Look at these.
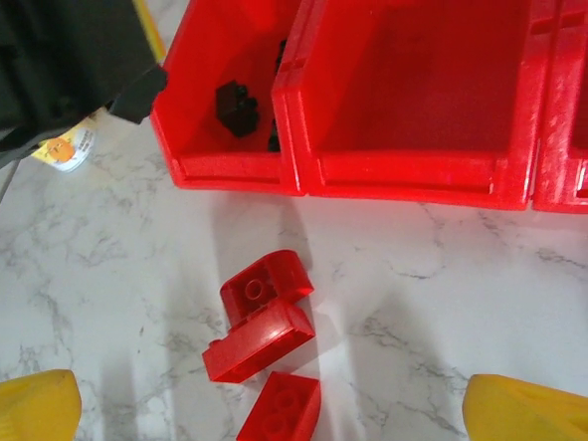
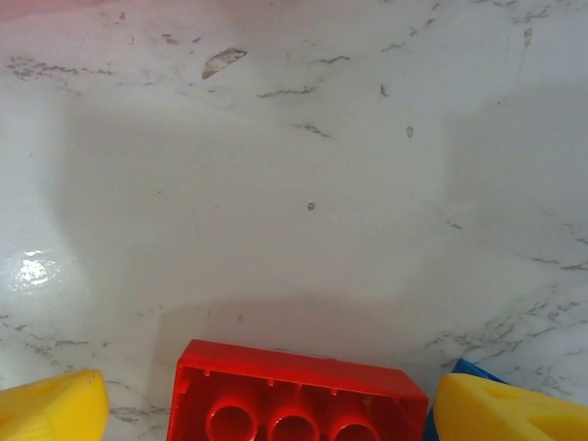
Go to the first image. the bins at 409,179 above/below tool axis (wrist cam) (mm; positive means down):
-15
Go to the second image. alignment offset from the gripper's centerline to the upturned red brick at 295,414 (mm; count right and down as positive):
6, 9
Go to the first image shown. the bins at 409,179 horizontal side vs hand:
right
